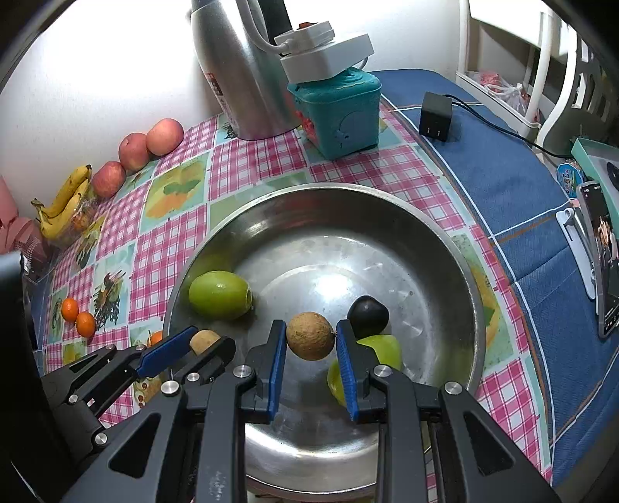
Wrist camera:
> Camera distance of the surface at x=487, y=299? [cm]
15.2 centimetres.
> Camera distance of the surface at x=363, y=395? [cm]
6.9 centimetres.
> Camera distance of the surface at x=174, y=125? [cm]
32.0 centimetres.
